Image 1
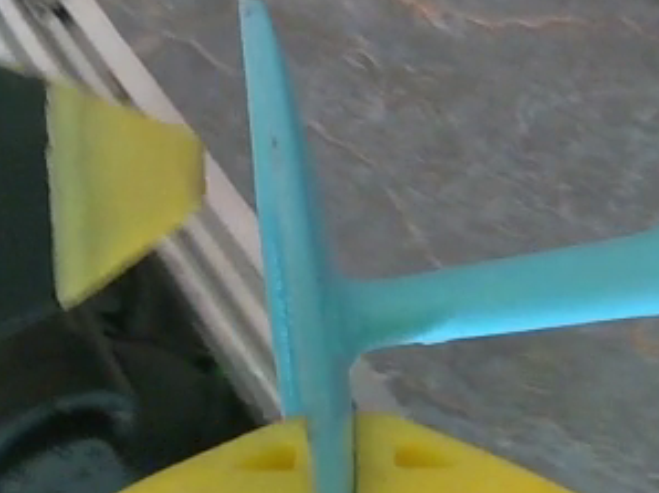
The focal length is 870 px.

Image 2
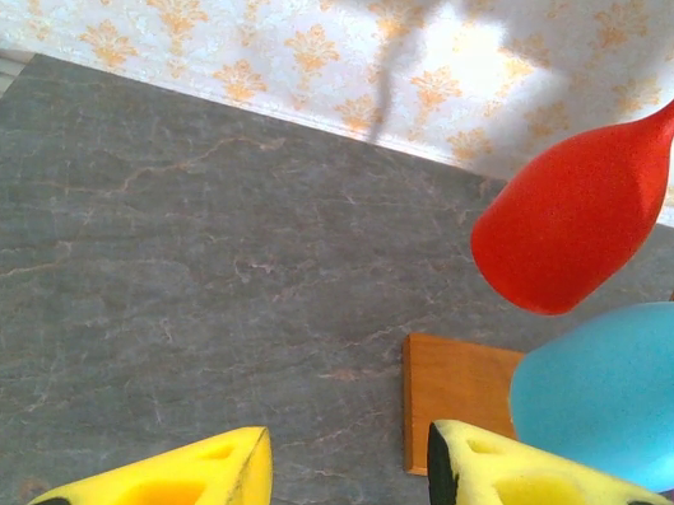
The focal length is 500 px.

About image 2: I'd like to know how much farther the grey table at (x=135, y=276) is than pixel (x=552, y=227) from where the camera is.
approximately 176 millimeters
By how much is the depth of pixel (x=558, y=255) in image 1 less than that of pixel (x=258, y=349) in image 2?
324 millimeters
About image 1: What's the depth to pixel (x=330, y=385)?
approximately 82 millimeters
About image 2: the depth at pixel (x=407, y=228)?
approximately 561 millimeters
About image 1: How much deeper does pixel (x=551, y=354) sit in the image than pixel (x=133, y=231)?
approximately 178 millimeters
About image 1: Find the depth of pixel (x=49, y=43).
approximately 512 millimeters
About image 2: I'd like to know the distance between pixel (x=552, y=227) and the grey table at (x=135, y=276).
approximately 338 millimeters
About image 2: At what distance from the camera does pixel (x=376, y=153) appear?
approximately 622 millimeters
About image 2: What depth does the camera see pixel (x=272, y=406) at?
approximately 402 millimeters
